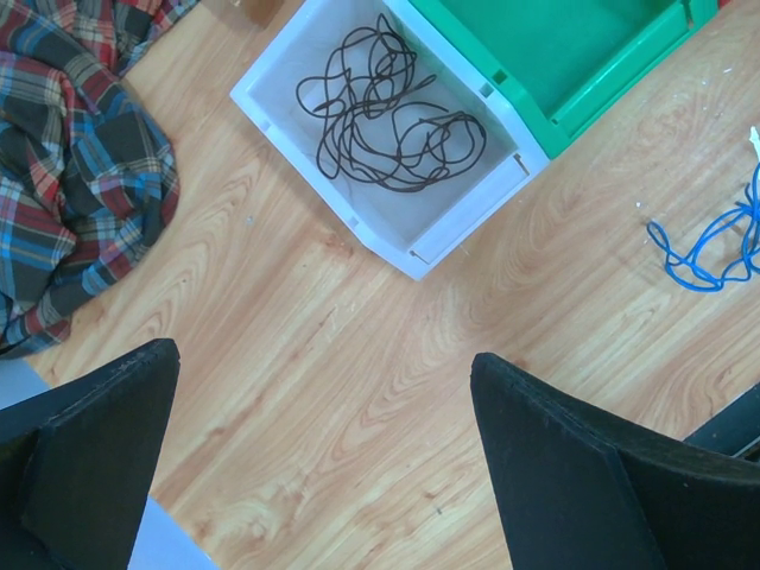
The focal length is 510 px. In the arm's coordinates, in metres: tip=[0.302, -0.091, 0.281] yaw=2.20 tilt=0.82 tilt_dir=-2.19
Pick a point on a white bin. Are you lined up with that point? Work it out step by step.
White bin: pixel (443, 214)
Going straight down, the gripper lands at: (437, 281)
Gap right in the image: about 0.007 m
Gap up in the image: about 0.051 m
Image right, in the arm's axes = (cos(yaw), sin(yaw)) = (cos(2.20), sin(2.20)) = (-0.589, 0.808)
Image up, in the arm's axes = (-sin(yaw), cos(yaw)) = (-0.808, -0.589)
Move = gap right * image right + gap up * image up = 0.007 * (-0.589, 0.808) + 0.051 * (-0.808, -0.589) = (-0.045, -0.024) m
New position = tip + move = (0.302, -0.091) + (-0.045, -0.024) = (0.257, -0.115) m
Length of the move = sqrt((-0.045)^2 + (-0.024)^2) = 0.051 m
Lined up (within 0.02 m)? 0.051 >= 0.02, so no
